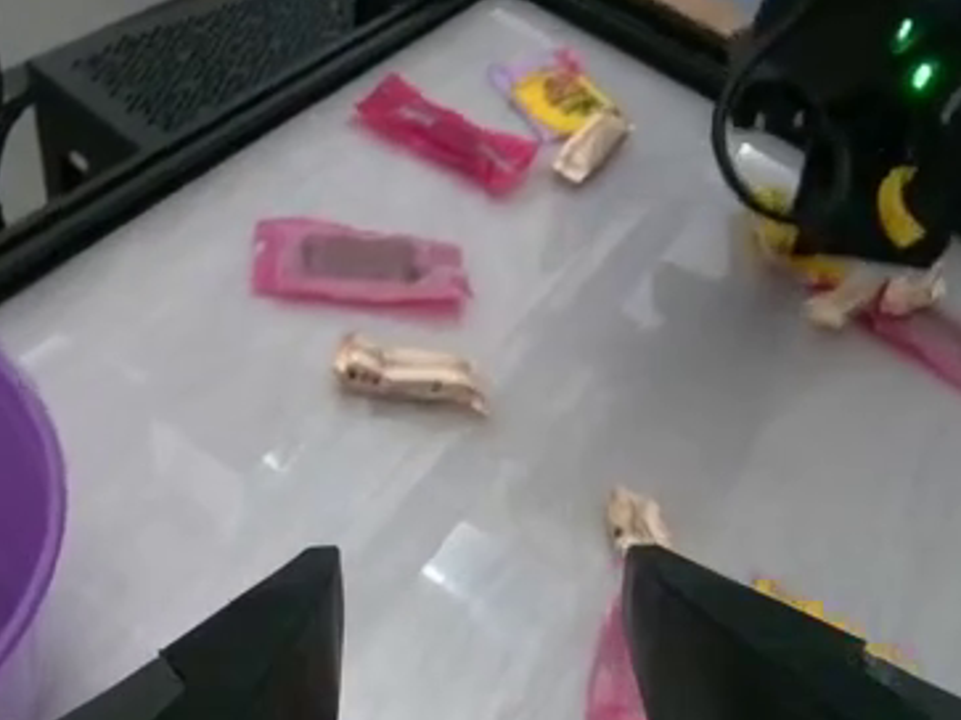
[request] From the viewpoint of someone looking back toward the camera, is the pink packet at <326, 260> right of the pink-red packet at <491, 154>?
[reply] yes
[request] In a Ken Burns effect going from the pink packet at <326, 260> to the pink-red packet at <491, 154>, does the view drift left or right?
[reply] right
